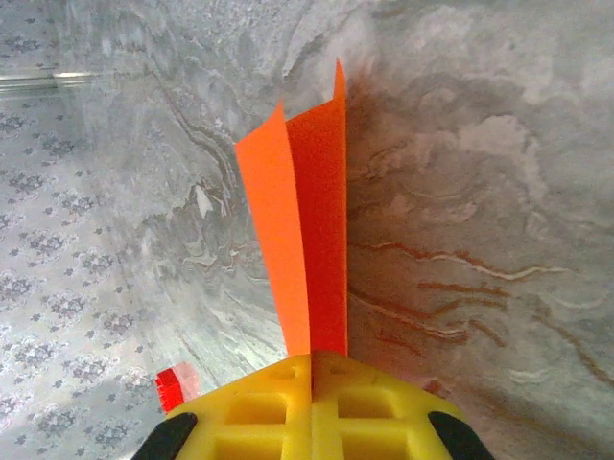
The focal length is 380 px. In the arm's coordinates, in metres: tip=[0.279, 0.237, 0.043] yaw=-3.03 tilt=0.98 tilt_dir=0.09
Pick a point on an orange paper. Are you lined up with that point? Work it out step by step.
Orange paper: pixel (271, 153)
Where the gripper would land if it went straight down: (390, 330)
Offset right in the picture ≈ -0.049 m
Offset up in the picture ≈ 0.044 m
Picture right, in the arm's axes = (cos(yaw), sin(yaw)) = (cos(-3.03), sin(-3.03)) = (-0.994, -0.111)
Picture up, in the arm's axes = (-sin(yaw), cos(yaw)) = (0.111, -0.994)
Move = offset right × picture right + offset up × picture up = -0.049 × (-0.994, -0.111) + 0.044 × (0.111, -0.994) = (0.054, -0.038) m
Target = tip + move = (0.279, 0.237) + (0.054, -0.038) = (0.333, 0.199) m
Length of the move = √(0.054² + (-0.038)²) = 0.066 m
Lined up (within 0.02 m)? 0.066 ≥ 0.02, so no
